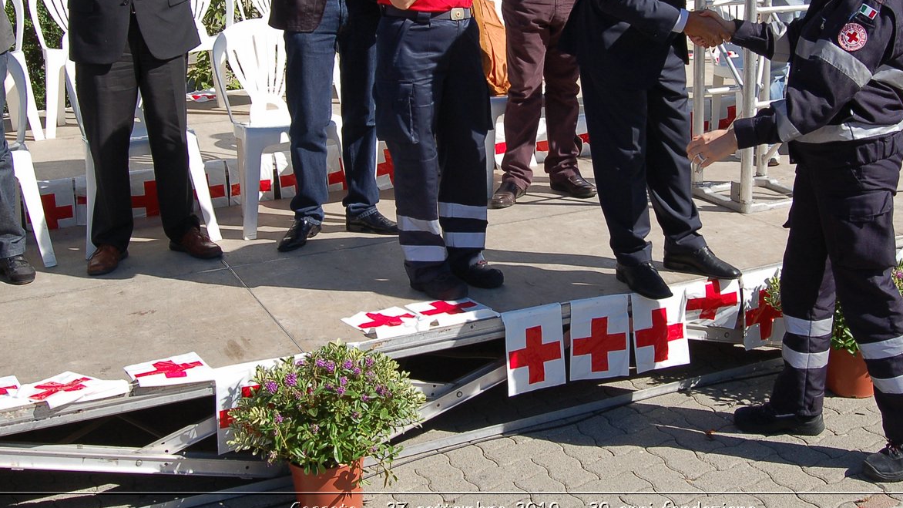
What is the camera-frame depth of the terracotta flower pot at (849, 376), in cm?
394.7
